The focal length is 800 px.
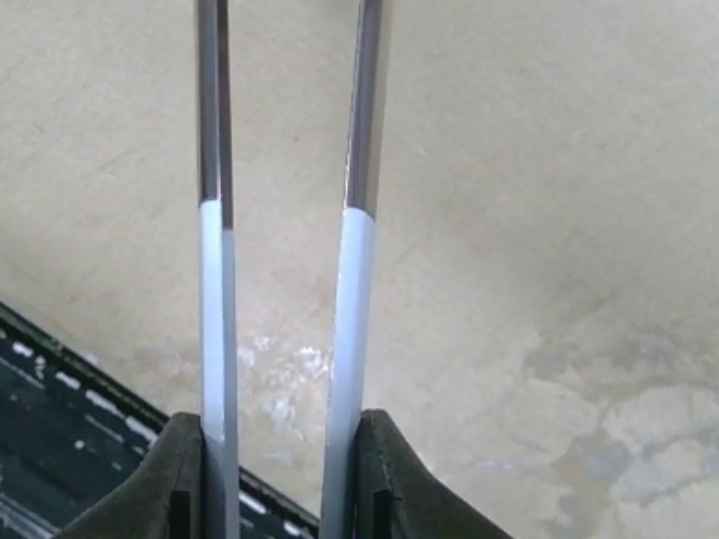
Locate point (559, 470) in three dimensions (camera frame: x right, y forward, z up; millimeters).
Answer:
(78, 311, -78)

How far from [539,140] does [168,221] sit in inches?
5.28

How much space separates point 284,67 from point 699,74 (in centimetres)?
14.0

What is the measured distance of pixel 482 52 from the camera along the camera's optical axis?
0.916 feet

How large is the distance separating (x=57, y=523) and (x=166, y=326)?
9.4 centimetres

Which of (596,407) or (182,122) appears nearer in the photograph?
(182,122)

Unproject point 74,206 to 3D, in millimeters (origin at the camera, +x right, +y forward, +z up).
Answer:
(-104, 285, 23)

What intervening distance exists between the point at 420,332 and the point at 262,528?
10.1 centimetres

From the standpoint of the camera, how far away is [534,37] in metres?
0.279

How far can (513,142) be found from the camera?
0.936ft

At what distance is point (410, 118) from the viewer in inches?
11.13

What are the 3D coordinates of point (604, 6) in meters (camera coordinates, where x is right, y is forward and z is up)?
(0.080, 0.278, 0.086)

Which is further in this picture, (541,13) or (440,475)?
(440,475)

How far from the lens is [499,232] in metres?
0.292

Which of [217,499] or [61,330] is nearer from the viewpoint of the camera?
[217,499]

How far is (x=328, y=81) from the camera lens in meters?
0.279

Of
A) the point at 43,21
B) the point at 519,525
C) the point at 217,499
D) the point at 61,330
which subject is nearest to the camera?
the point at 217,499

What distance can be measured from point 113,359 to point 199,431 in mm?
183

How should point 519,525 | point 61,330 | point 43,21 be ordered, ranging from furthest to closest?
point 519,525 → point 61,330 → point 43,21

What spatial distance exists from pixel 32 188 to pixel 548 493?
0.749 ft

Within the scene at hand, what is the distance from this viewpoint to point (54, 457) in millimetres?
299

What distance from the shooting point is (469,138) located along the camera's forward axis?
28.5 centimetres

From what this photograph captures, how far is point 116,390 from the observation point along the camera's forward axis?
0.979 ft
